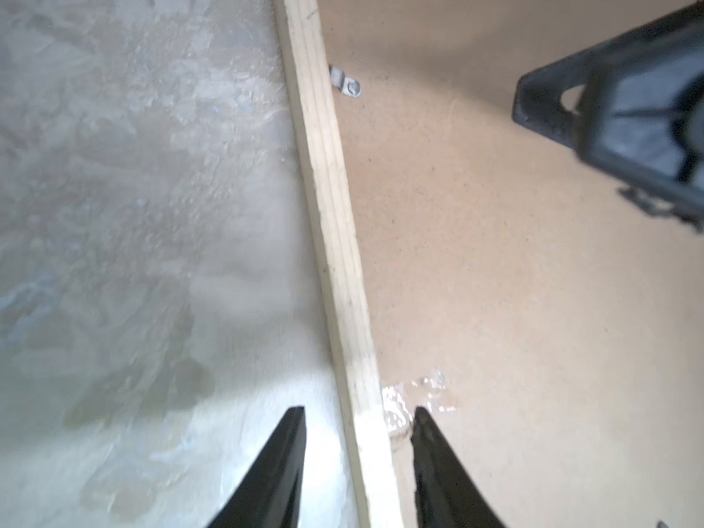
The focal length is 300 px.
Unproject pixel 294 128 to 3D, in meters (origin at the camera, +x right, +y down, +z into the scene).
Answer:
(-0.026, -0.058, 0.135)

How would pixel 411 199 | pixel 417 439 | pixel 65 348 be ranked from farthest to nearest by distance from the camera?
pixel 411 199, pixel 65 348, pixel 417 439

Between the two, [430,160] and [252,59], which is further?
[430,160]

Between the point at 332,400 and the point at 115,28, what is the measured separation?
0.169 metres

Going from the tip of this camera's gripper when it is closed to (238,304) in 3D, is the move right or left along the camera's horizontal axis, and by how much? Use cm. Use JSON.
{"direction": "left", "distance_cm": 5.0}

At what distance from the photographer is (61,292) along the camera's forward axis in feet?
0.361

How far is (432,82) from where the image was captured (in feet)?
0.512

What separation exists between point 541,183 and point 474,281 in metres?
0.076

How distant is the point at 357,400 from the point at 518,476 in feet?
0.369

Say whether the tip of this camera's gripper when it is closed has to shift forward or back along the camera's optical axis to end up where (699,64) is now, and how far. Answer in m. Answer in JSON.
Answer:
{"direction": "back", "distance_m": 0.050}

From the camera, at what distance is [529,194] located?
6.94 inches

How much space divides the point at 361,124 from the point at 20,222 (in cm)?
13.7

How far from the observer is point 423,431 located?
81 millimetres

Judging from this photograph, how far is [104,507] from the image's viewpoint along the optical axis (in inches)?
4.49

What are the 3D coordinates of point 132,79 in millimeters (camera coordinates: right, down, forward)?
(-86, -68, 116)

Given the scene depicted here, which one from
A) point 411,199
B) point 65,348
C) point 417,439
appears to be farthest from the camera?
point 411,199

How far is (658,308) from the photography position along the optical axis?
0.702ft

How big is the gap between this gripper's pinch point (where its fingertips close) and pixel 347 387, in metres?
0.039

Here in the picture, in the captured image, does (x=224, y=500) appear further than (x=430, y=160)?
No

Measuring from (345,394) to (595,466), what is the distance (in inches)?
6.99

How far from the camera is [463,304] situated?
0.161 m

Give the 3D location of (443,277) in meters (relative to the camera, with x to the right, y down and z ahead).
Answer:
(0.049, 0.006, 0.157)

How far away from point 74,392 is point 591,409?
27.0cm

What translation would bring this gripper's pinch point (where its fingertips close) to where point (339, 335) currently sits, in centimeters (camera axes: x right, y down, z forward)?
(-0.7, -1.9, 3.9)

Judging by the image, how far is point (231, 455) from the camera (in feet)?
0.418

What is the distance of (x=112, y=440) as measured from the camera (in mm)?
115

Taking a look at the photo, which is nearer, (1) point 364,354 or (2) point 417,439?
(2) point 417,439
